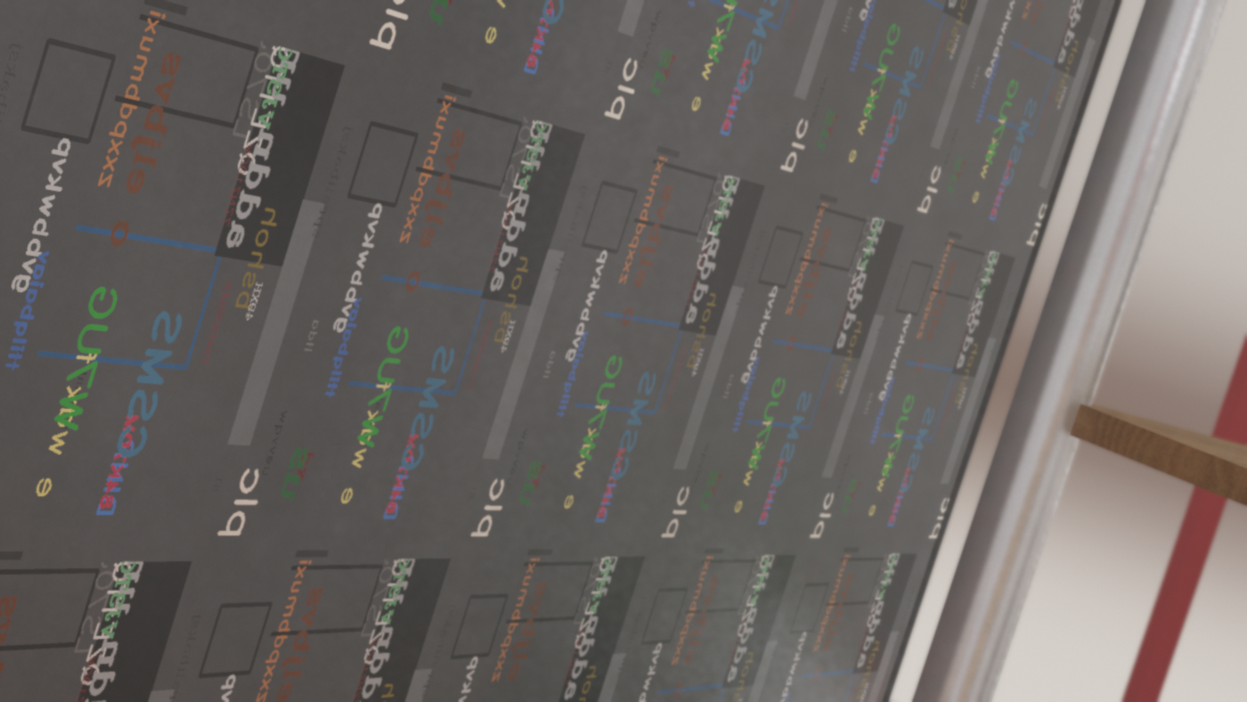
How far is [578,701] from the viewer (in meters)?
0.758

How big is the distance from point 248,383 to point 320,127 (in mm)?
55

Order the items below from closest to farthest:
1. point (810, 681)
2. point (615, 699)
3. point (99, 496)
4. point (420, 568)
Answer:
1. point (99, 496)
2. point (420, 568)
3. point (615, 699)
4. point (810, 681)

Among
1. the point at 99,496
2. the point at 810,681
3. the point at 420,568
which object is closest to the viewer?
the point at 99,496

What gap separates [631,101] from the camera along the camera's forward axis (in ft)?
2.217

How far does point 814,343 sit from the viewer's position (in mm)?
821

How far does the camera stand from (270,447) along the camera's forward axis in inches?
23.09

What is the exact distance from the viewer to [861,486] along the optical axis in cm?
89.1

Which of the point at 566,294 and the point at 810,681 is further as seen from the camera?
the point at 810,681

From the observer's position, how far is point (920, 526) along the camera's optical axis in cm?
95.1

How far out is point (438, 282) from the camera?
2.049ft

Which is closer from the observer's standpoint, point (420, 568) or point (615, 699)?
point (420, 568)

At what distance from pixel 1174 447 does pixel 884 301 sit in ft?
0.644

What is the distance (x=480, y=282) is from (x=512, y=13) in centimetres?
6.5

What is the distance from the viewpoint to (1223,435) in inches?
164.09

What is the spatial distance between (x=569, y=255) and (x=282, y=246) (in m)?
0.121

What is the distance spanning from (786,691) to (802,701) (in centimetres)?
1.6

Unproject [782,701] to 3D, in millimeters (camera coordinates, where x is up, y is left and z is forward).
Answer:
(-112, -51, 891)

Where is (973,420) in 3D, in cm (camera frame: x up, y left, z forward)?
(-2.4, -12.1, 96.4)

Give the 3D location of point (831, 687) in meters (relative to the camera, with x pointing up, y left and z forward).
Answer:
(-0.112, -0.069, 0.926)

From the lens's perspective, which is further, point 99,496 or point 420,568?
point 420,568

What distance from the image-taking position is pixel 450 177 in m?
0.614

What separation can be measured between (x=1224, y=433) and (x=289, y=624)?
3683 millimetres
